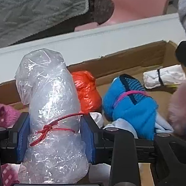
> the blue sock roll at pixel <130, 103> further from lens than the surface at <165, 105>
Nope.
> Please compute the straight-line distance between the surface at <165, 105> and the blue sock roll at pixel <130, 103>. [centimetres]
7.8
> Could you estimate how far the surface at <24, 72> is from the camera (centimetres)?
15.1
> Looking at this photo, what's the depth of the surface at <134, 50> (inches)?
12.6
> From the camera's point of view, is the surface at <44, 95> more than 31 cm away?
Nope.
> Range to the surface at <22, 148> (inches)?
4.3
